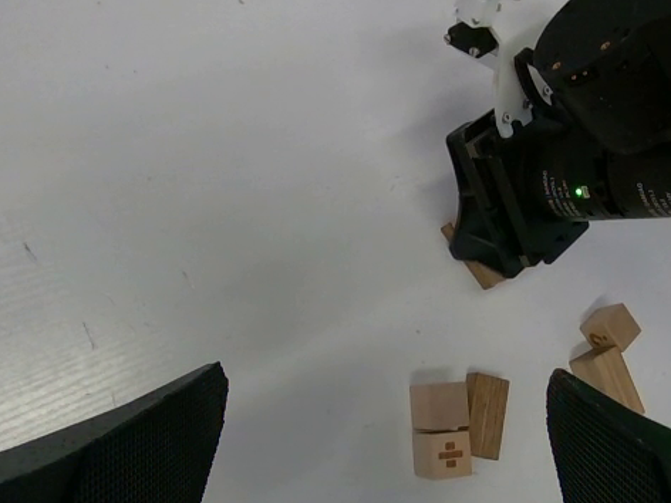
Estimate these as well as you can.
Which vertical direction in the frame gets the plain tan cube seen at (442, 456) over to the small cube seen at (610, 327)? Up
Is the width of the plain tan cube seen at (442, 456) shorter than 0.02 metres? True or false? False
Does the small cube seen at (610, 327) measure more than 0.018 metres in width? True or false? True
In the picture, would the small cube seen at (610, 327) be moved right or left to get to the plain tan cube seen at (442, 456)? Left
